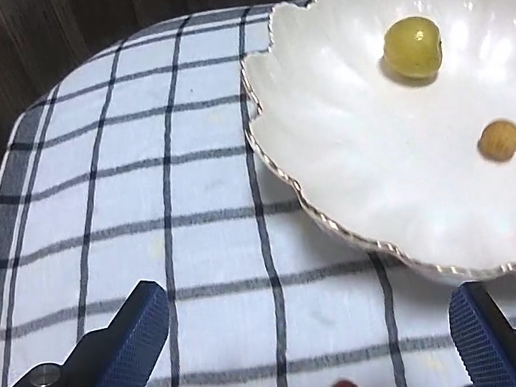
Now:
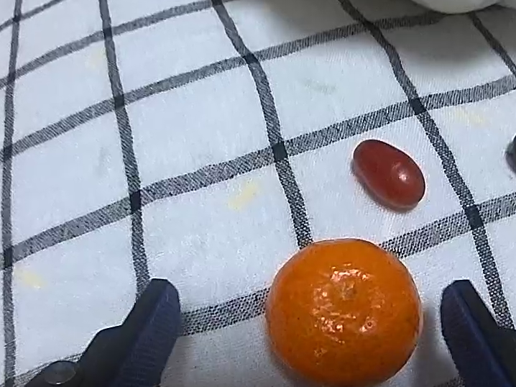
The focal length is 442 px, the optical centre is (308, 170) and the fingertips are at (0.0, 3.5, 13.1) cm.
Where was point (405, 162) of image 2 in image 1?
out of view
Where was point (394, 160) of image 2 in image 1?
out of view
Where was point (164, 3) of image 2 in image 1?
[216, 202]
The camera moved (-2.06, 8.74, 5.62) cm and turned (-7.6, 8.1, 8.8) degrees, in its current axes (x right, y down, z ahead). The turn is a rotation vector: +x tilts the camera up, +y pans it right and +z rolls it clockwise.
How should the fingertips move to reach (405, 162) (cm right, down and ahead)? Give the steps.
Match in image 1: out of view, so can't triangulate
Depth by eye ≈ 15.3 cm
Right of the camera = (x - centre x) * depth / focal length = (405 - 308) * 15.3 / 442 = 3.4 cm
Down from the camera = (y - centre y) * depth / focal length = (162 - 170) * 15.3 / 442 = -0.3 cm
From the fingertips = (right, down, depth) - fingertips = (3.4, -0.3, 15.3) - (0.0, 3.5, 13.1) = (3.4, -3.8, 2.2) cm
Would the fingertips close on that exact spot? no
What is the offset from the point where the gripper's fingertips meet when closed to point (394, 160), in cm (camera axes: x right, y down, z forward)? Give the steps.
Match in image 1: out of view, so can't triangulate
Depth by eye ≈ 15.3 cm
Right of the camera = (x - centre x) * depth / focal length = (394 - 308) * 15.3 / 442 = 3.0 cm
Down from the camera = (y - centre y) * depth / focal length = (160 - 170) * 15.3 / 442 = -0.3 cm
From the fingertips = (right, down, depth) - fingertips = (3.0, -0.3, 15.3) - (0.0, 3.5, 13.1) = (3.0, -3.8, 2.2) cm
Would the fingertips close on that exact spot? no
